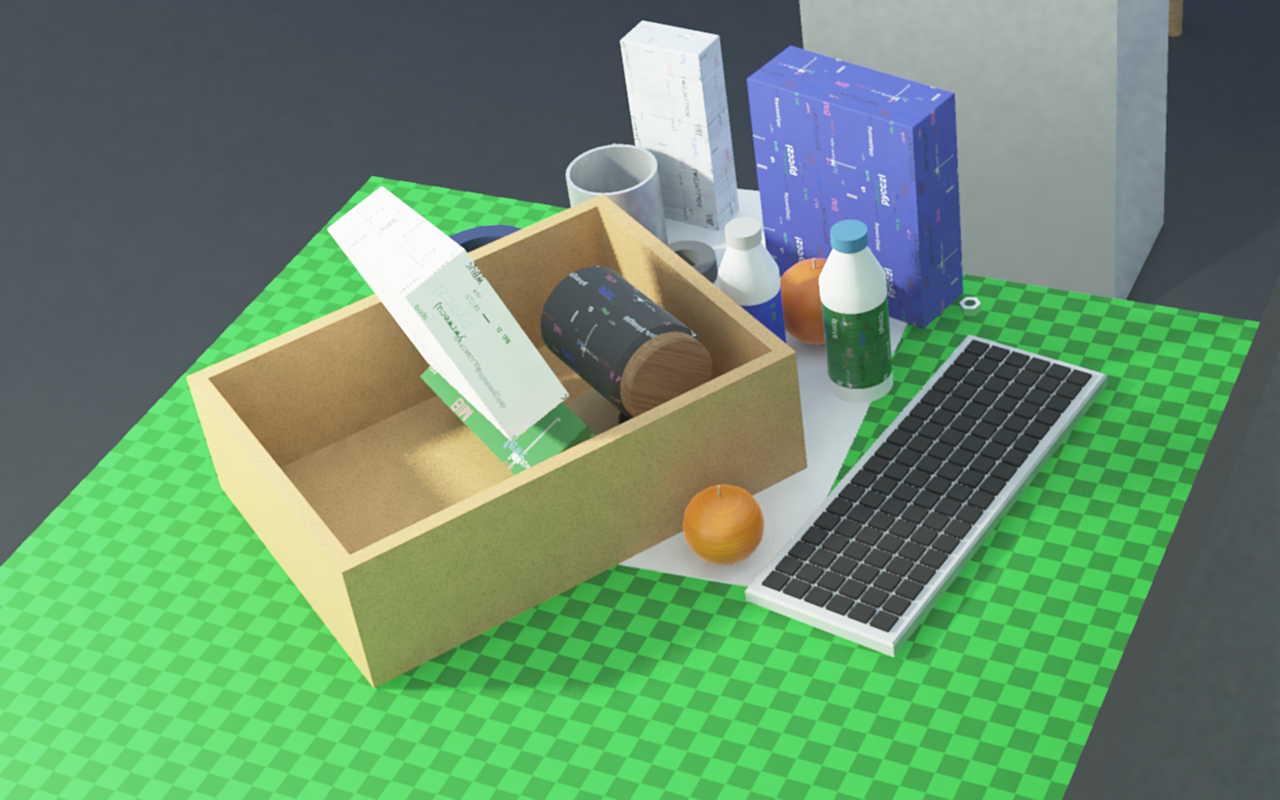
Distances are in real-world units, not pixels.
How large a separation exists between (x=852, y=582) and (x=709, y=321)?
0.897ft

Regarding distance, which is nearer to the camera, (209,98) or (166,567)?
(166,567)

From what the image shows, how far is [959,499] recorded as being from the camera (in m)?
1.749

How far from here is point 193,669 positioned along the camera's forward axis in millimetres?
1731

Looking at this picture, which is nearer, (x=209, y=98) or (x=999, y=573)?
(x=999, y=573)

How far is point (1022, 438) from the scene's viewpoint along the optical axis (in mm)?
1796

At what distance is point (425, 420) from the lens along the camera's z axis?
1933 mm

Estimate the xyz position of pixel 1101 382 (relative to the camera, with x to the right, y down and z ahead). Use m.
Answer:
(0.382, -0.014, 1.847)

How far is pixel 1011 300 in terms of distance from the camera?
1970 mm

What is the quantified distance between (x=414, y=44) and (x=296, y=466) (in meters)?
2.532

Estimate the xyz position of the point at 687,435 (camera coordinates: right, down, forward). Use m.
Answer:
(0.037, 0.028, 1.733)

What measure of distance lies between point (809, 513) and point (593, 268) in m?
0.277

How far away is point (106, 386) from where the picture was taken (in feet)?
11.686

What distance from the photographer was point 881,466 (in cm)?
179.1

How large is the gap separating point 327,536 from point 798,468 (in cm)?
40.2

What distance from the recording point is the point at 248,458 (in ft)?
5.711

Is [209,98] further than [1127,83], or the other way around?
[209,98]
